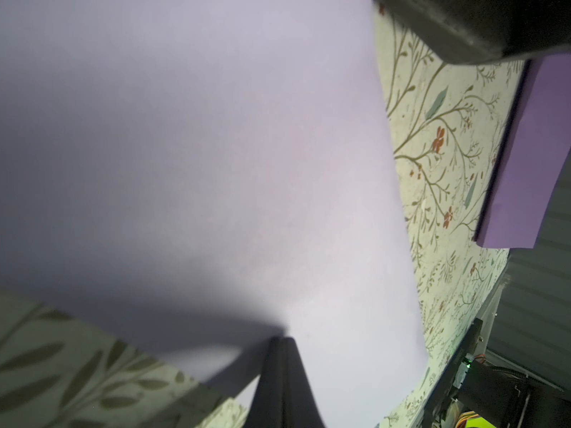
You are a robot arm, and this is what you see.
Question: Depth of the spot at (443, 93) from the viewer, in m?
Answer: around 0.142 meters

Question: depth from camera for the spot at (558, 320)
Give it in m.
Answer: around 0.525 meters

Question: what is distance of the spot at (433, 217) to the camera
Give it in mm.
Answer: around 178 millimeters

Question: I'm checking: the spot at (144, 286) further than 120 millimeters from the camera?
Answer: no

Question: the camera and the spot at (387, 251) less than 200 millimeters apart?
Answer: yes

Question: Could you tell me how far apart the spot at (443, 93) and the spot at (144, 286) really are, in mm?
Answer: around 173 millimeters

